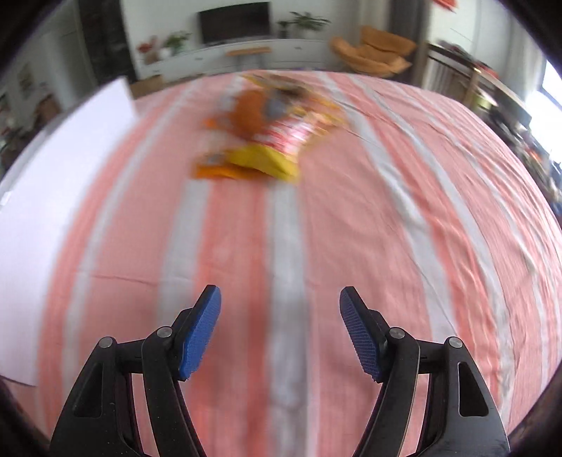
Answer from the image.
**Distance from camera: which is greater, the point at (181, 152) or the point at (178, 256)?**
The point at (181, 152)

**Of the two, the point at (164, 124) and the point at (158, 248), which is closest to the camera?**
The point at (158, 248)

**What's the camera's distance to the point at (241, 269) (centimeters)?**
About 13.9 cm

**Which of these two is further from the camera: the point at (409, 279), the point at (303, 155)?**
The point at (303, 155)

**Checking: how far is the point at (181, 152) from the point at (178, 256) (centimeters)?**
About 13.8 cm

